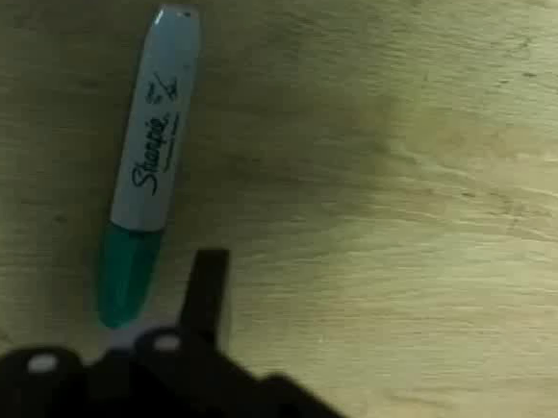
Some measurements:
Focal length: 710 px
Taking depth into account, the spot at (213, 197) and the spot at (462, 252) are 13 cm apart.
The spot at (213, 197) has a depth from the camera of 29 cm.
Between the spot at (413, 252) and the spot at (292, 8), the nearer to the camera turns out to be the spot at (292, 8).
Comparing the spot at (169, 360) and the spot at (462, 252), the more distant object is the spot at (462, 252).
The range from the camera to the spot at (126, 141) is 26 cm.
Taking depth into account, the spot at (413, 252) and the spot at (169, 360) are 25 cm apart.
The spot at (292, 8) and the spot at (34, 158) are 11 cm apart.
